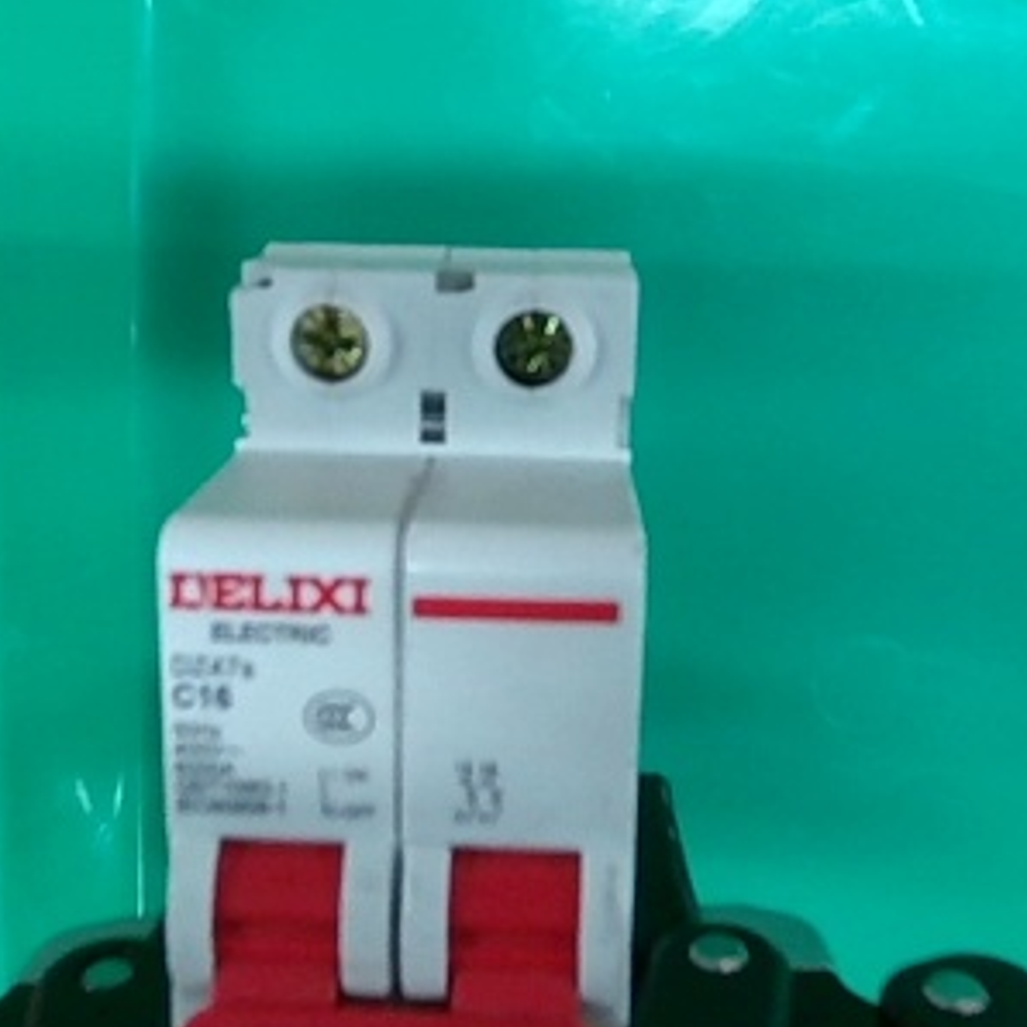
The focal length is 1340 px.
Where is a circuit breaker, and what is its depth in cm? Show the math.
Position in the image: (401, 584)
Edges: (163, 679), (639, 691)
Apparent span = sqrt((639 - 163)^2 + (691 - 679)^2) = 476 px
True span: about 3.4 cm
Distance = focal length * true span / apparent span = 1340 * 3.4 / 476 = 9.6 cm
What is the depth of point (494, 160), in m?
0.189
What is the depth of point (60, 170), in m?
0.181
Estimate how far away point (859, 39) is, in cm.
18.1
